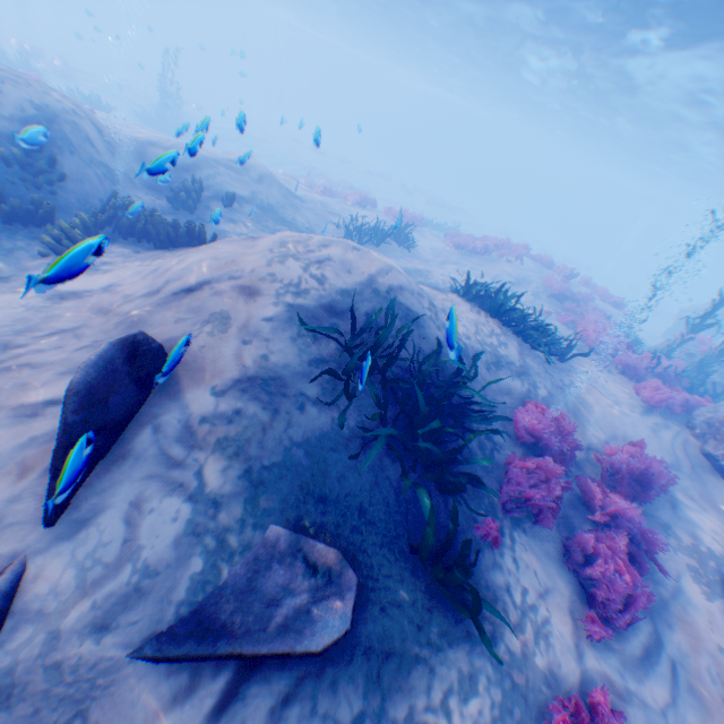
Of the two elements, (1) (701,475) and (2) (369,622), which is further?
(1) (701,475)

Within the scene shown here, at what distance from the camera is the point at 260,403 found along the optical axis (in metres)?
4.25

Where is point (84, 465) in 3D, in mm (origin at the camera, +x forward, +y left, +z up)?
(2305, 1768, -659)

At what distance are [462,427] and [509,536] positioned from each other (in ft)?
5.13

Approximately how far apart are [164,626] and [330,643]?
135cm

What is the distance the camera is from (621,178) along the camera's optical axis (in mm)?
62562

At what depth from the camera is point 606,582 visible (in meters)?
4.81

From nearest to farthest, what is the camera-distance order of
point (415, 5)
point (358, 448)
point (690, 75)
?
1. point (358, 448)
2. point (690, 75)
3. point (415, 5)

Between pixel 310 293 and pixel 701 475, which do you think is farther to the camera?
pixel 701 475

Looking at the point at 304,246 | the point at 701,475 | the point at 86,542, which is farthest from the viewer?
the point at 701,475

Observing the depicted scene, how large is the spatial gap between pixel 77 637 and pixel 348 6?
47.7 m

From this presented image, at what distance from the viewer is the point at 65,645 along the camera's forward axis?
269cm

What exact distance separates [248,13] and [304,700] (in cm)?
10178

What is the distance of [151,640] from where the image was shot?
9.29 ft

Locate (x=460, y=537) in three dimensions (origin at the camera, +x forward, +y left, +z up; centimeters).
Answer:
(442, -121, -215)

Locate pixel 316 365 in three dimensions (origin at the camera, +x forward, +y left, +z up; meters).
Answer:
(4.85, 0.61, -0.05)

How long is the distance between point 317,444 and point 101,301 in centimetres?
413

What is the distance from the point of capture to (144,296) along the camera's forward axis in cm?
532

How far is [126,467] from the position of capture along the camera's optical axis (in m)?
3.46

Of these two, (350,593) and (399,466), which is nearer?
(350,593)

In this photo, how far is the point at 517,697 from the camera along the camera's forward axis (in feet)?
11.7

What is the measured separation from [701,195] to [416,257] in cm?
5302

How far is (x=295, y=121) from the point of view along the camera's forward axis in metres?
65.1
